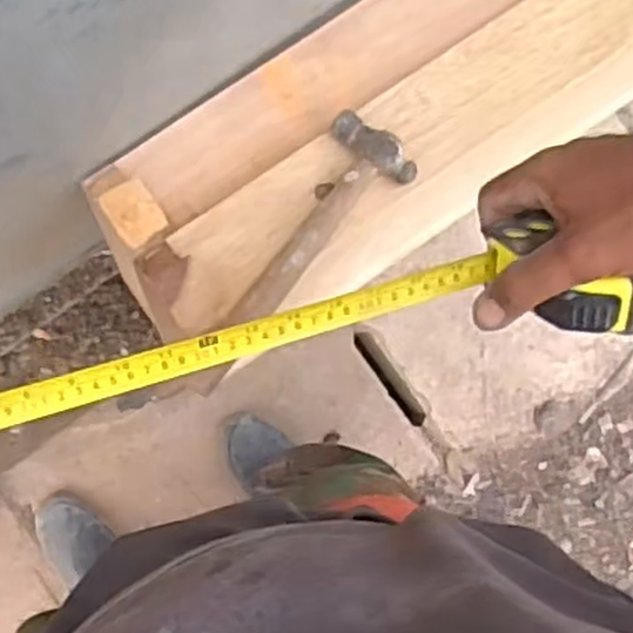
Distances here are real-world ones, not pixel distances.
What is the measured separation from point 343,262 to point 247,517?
915mm

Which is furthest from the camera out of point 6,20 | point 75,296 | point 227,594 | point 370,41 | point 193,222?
point 75,296

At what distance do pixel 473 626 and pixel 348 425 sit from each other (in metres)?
1.17

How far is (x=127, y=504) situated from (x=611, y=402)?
0.85 metres

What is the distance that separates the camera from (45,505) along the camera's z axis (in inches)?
51.24

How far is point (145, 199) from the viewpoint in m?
0.90

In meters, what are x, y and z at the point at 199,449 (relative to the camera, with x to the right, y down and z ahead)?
(-0.193, 0.218, 1.373)

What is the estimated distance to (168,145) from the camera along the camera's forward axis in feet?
3.06

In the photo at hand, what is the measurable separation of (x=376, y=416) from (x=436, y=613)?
1.17 metres

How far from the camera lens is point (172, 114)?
3.106 ft

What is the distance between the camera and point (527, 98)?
0.97m

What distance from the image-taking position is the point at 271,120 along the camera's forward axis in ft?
3.12

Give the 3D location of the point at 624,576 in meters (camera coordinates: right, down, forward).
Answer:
(0.517, 0.442, 1.463)

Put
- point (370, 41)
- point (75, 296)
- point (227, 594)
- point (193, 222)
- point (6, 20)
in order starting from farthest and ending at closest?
point (75, 296) > point (370, 41) > point (193, 222) > point (6, 20) > point (227, 594)

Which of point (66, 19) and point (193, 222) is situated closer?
point (66, 19)

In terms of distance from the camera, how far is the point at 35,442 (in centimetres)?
134.0

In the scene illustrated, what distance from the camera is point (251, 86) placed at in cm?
96.0

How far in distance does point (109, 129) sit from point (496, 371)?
84.3cm

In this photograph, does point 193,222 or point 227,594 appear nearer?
point 227,594

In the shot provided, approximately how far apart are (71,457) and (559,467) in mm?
820

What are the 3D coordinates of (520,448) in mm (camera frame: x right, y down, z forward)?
(344, 227, 1473)

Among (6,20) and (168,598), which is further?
(6,20)

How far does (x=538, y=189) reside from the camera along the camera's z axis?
49.7 centimetres
